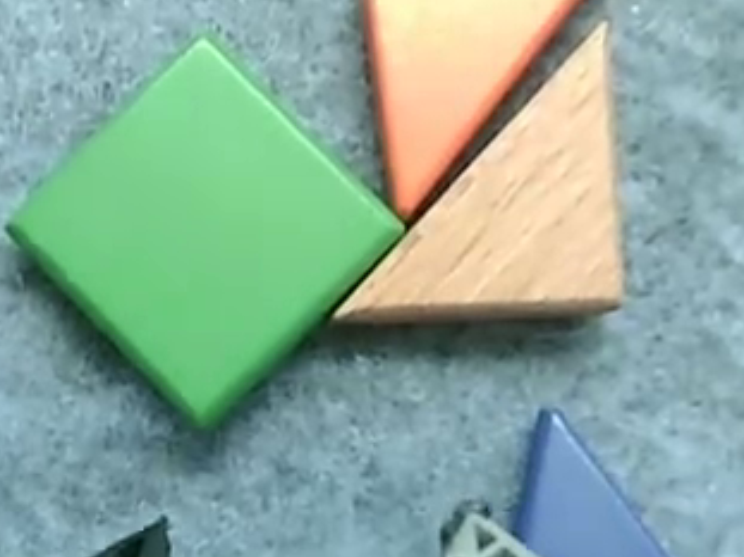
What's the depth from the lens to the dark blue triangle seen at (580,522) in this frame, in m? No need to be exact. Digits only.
0.12
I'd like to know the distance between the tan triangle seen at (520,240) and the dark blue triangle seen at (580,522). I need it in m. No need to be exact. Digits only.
0.03
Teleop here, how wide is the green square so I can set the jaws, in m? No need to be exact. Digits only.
0.04
